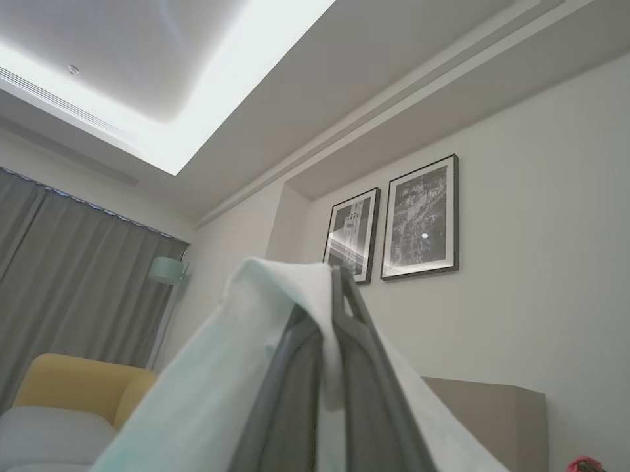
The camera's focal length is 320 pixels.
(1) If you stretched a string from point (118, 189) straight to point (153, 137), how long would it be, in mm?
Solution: 1219mm
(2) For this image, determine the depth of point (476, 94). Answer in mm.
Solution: 1422mm
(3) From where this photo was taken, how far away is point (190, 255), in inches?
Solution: 136.1in
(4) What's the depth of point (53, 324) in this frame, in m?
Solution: 2.817m
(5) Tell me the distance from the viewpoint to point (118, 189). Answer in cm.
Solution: 338.4cm
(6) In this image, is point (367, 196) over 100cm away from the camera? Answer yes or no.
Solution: yes
